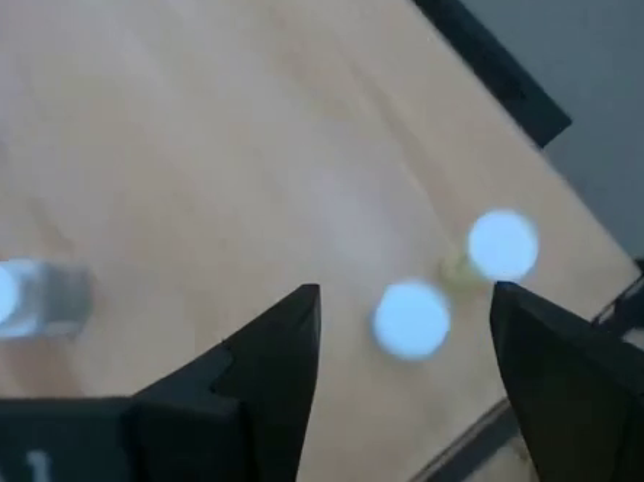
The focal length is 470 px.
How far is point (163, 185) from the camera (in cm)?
23.5
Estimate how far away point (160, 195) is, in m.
0.234
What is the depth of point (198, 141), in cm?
24.0
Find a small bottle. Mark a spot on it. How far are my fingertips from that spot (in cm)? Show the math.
Where the fingertips would meet: pixel (412, 306), depth ≈ 10.9 cm
Small bottle: pixel (16, 299), depth ≈ 27.7 cm
Ahead = object depth − fingertip depth = 27.7 − 10.9 = 16.8 cm
Right of the fingertips ≈ -21.7 cm
Down from the fingertips ≈ 2.5 cm
Distance = √(ahead² + right² + down²) = √(16.8² + (-21.7)² + 2.5²) = 27.6 cm
